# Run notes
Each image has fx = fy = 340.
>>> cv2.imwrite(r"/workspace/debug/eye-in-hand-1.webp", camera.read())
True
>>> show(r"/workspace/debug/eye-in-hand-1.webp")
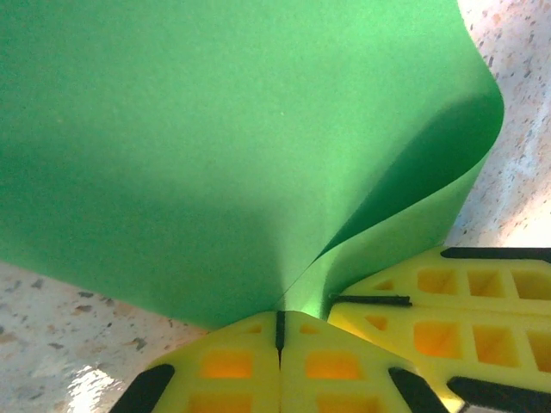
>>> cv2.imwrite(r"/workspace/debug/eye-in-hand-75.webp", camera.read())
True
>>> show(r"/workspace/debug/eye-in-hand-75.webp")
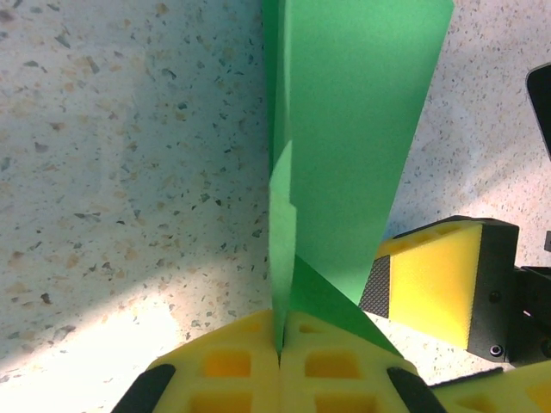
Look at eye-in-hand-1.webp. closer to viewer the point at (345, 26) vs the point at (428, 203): the point at (345, 26)
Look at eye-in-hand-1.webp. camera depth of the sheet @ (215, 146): 6.3 centimeters
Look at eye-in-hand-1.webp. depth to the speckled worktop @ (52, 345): 6.2 centimeters
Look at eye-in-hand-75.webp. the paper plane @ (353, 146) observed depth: 12.0 centimeters
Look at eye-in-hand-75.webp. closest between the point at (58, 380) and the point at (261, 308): the point at (58, 380)
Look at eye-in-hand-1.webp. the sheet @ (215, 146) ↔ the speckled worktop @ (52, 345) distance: 4.8 centimeters
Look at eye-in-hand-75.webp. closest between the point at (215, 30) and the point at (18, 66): the point at (18, 66)
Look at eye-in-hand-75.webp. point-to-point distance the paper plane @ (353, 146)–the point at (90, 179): 8.7 centimeters
